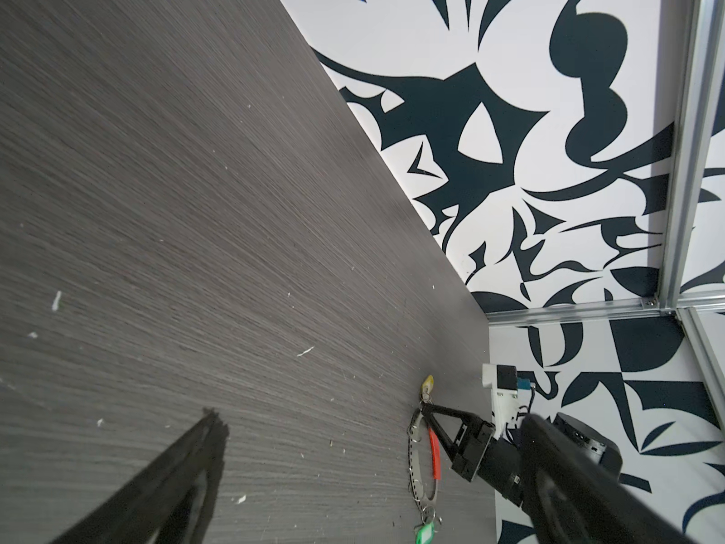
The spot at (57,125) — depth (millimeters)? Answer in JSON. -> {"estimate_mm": 180}
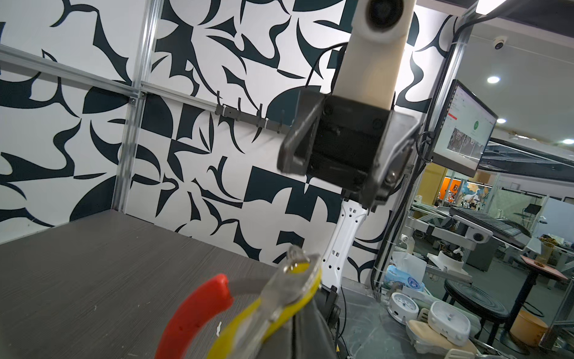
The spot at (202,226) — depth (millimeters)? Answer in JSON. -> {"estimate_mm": 824}
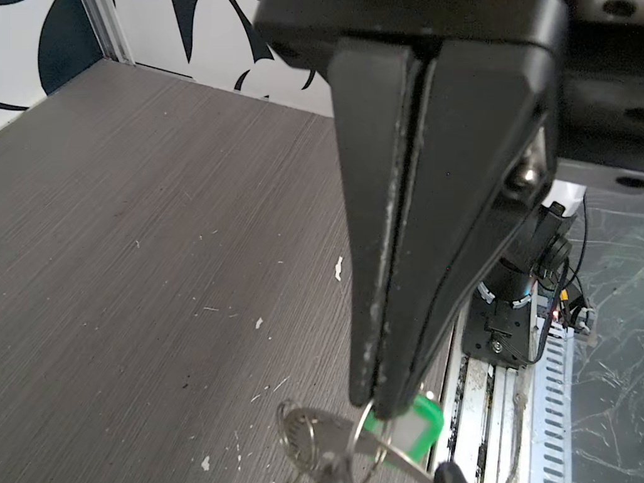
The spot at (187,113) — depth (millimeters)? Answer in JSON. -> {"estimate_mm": 743}
